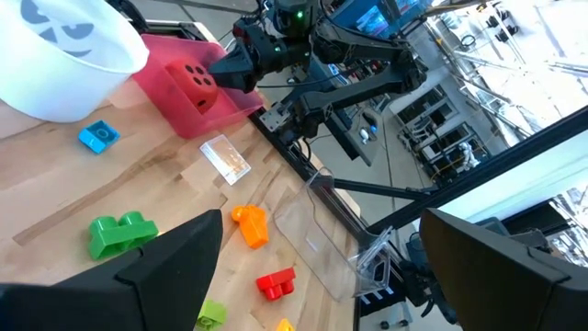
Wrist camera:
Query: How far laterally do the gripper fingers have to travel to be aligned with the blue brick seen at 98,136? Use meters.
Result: 0.265 meters left
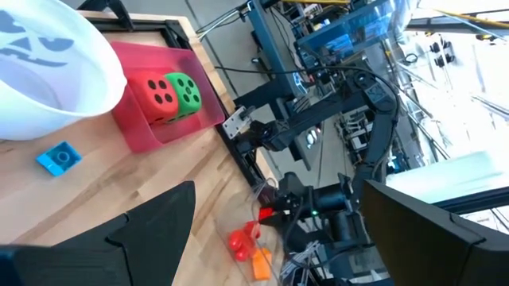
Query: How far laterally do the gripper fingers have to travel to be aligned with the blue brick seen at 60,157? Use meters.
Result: 0.261 meters left
